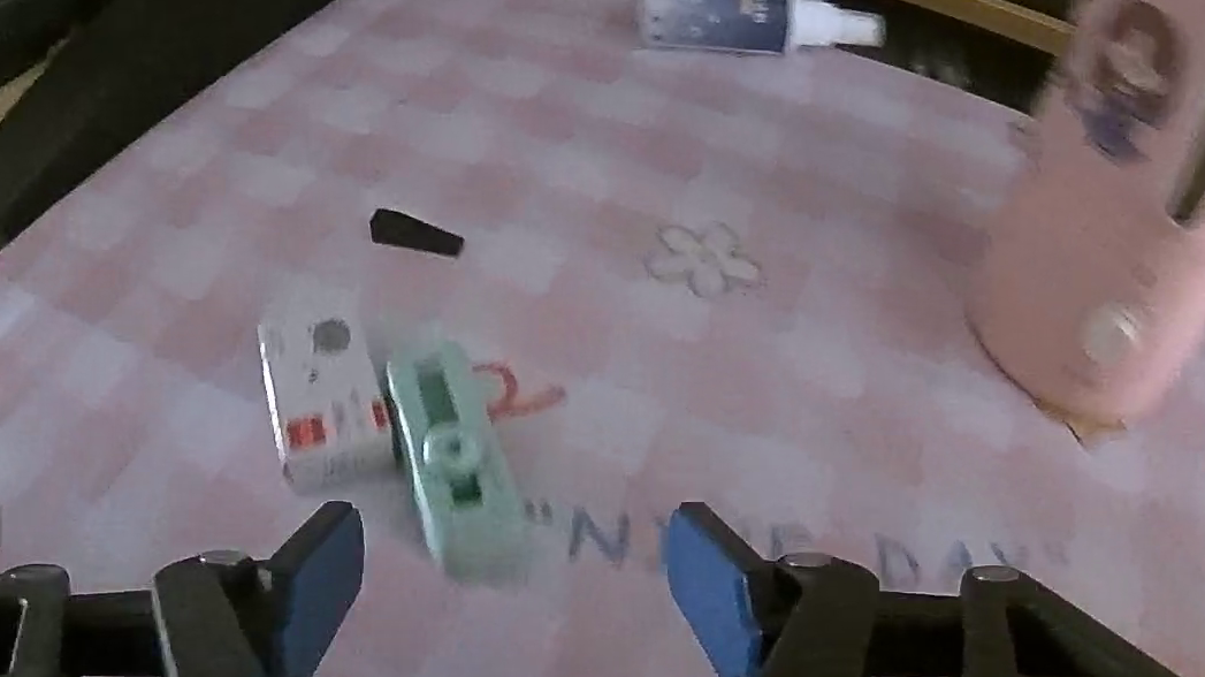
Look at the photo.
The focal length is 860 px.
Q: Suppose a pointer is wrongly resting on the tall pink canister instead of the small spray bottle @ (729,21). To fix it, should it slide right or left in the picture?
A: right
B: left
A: B: left
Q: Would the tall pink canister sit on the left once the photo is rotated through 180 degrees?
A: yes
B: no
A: A: yes
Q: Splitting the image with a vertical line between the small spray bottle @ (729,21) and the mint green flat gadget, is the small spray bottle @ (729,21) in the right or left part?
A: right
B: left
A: A: right
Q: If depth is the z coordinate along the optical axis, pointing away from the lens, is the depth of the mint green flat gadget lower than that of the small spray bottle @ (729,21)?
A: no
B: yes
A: B: yes
